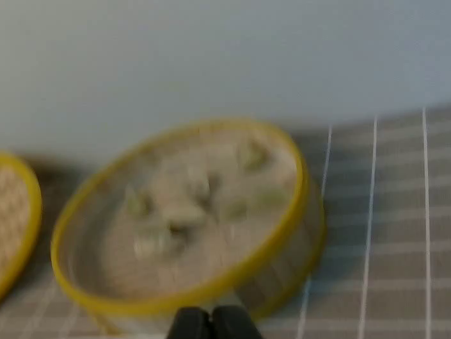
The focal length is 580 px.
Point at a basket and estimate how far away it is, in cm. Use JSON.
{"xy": [248, 271], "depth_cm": 45.4}
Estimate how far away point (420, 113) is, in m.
0.596
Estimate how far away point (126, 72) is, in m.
0.638
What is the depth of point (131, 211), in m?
0.630
